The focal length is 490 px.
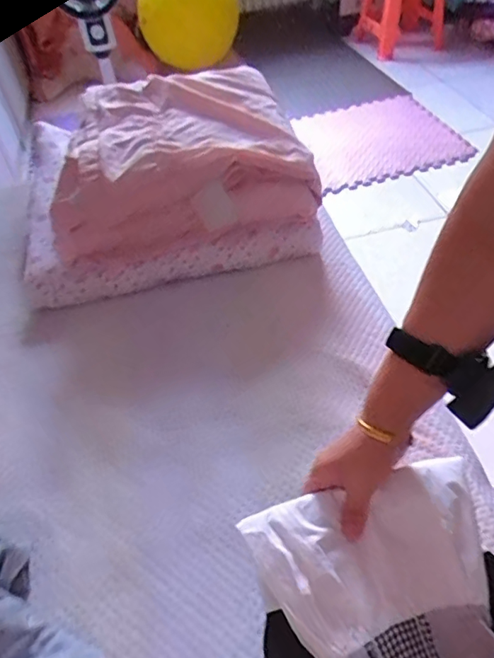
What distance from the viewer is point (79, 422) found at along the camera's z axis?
763 mm

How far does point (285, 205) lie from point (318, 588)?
2.031ft

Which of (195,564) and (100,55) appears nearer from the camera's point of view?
(195,564)

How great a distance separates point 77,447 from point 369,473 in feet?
1.461

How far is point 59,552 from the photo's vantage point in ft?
2.011

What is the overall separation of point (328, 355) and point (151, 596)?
406 mm

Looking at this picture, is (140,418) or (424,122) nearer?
(140,418)

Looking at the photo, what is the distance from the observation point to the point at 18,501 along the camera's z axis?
0.660 m

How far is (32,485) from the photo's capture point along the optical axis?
68.0cm

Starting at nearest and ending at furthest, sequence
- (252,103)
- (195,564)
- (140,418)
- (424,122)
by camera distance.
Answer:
(195,564) → (140,418) → (252,103) → (424,122)

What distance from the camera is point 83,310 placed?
2.929 ft

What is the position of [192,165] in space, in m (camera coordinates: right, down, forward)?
(-0.092, -0.274, 0.820)

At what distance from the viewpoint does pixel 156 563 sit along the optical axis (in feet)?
1.936

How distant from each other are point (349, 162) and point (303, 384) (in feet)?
5.292

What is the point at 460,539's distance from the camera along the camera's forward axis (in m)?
0.470

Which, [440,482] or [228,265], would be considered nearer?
[440,482]

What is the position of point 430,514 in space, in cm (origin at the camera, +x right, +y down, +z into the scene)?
(18.1, 18.4, 48.4)

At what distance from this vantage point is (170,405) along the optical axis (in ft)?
2.562

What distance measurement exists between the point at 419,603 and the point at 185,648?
0.846 feet

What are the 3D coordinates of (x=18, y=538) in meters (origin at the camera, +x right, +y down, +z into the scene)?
(-0.292, 0.268, 0.625)

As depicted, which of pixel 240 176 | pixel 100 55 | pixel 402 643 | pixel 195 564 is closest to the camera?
pixel 402 643

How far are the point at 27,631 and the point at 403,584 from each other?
399mm

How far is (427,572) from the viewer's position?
461mm
